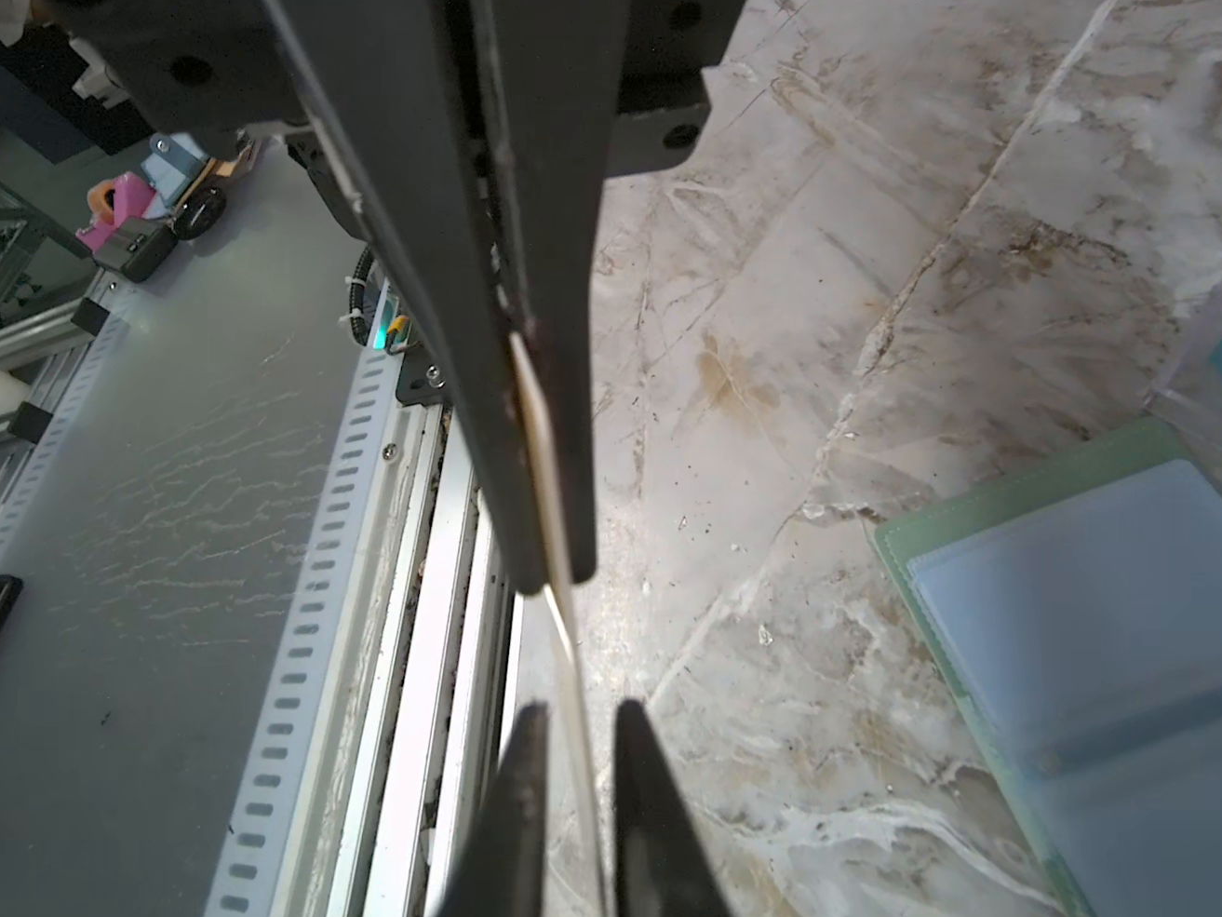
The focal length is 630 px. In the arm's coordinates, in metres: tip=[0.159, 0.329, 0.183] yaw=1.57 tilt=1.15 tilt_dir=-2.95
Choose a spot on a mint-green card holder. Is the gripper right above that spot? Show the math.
Mint-green card holder: pixel (1153, 649)
Where the gripper would land: (758, 817)
Offset right in the image ≈ 0.127 m
Offset up in the image ≈ 0.035 m
Image right, in the arm's axes = (cos(yaw), sin(yaw)) = (cos(1.57), sin(1.57)) = (0.001, 1.000)
Image up, in the arm's axes = (-sin(yaw), cos(yaw)) = (-1.000, 0.001)
Move = offset right × image right + offset up × image up = 0.127 × (0.001, 1.000) + 0.035 × (-1.000, 0.001) = (-0.035, 0.127) m
Goal = tip + move = (0.159, 0.329) + (-0.035, 0.127) = (0.124, 0.456) m
Length of the move = √((-0.035)² + 0.127²) = 0.132 m
Lined up (within 0.02 m)? 0.132 ≥ 0.02, so no
